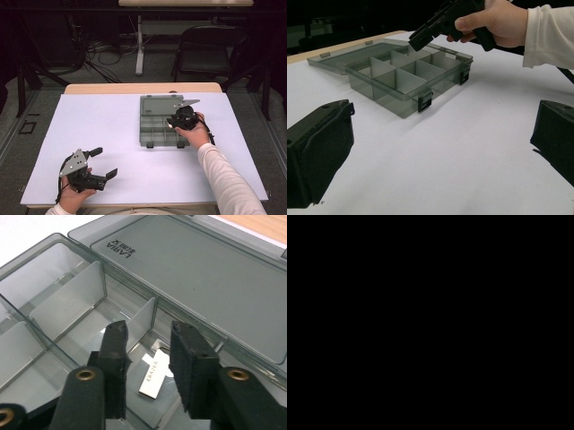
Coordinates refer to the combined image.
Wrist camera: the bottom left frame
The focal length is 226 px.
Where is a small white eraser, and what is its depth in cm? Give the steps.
Location: (154, 379)
Edges: (146, 395), (166, 353)
Apparent span = sqrt((166 - 146)^2 + (395 - 353)^2) = 47 px
Physical span ≈ 3.3 cm
Distance from the camera = focal length * physical span / apparent span = 226 * 3.3 / 47 = 15.9 cm
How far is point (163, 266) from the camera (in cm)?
20.2
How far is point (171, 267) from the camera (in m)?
0.202
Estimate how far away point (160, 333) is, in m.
0.173
